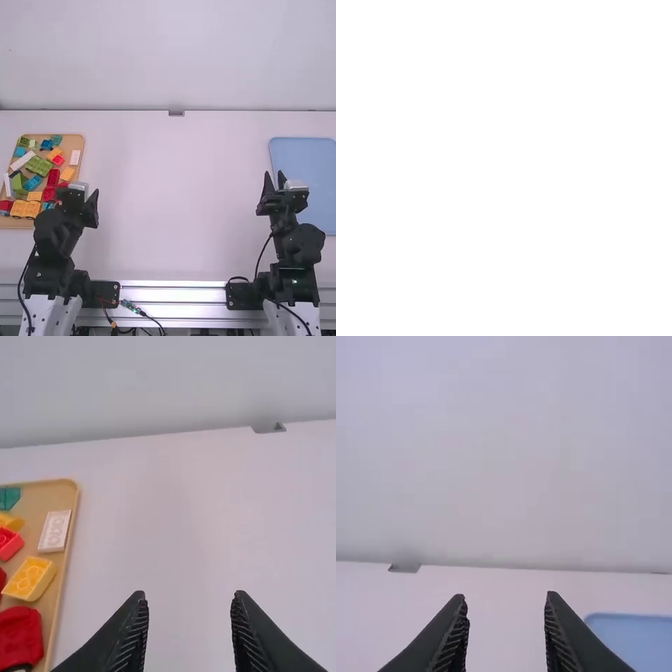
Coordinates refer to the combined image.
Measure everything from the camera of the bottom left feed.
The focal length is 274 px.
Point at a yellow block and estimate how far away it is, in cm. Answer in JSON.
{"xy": [29, 578], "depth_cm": 29.8}
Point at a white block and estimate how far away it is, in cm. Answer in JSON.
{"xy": [54, 531], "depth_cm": 36.2}
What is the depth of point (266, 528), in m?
0.377
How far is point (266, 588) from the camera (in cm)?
31.6
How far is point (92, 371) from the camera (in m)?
0.475
